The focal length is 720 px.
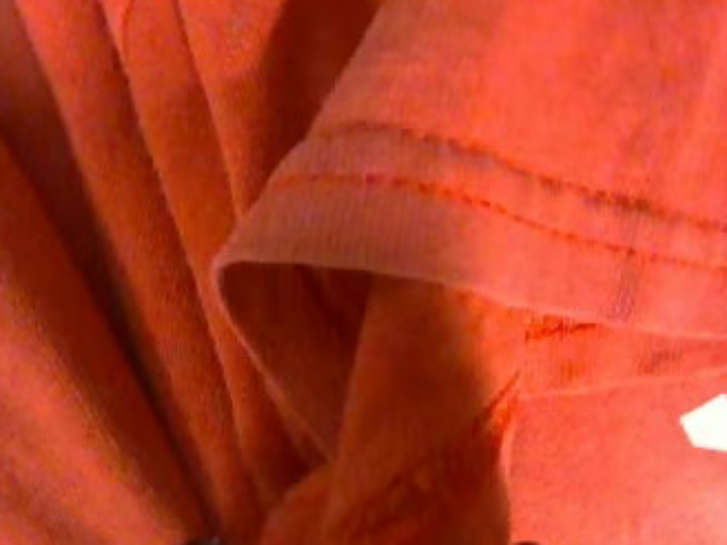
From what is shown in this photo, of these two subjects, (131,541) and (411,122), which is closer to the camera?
(411,122)

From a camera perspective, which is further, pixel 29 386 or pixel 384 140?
pixel 29 386

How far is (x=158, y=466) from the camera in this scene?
0.136 meters

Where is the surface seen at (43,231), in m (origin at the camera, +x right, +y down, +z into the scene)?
(-0.059, -0.007, 0.132)

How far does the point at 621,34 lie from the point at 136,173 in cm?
9.0

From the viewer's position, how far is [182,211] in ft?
0.434

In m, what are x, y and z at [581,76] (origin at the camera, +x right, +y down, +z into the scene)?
(0.037, -0.033, 0.124)

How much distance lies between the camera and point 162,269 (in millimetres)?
135

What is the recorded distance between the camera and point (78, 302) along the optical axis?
0.446ft

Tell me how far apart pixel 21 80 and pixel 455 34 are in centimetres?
7.6

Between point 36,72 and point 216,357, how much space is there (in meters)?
0.060

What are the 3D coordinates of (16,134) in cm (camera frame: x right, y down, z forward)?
(-6.2, -2.5, 12.9)

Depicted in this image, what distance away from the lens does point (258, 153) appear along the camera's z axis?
128 mm

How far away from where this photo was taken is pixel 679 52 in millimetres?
130

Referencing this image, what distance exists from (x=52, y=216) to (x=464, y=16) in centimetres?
8.1

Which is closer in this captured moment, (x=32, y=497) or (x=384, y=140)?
(x=384, y=140)

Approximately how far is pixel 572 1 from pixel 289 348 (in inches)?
3.01

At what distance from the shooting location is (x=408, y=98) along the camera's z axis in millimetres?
114

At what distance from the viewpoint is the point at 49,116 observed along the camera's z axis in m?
0.129

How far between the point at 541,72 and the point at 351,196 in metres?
0.040

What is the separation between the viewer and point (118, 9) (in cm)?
12.5
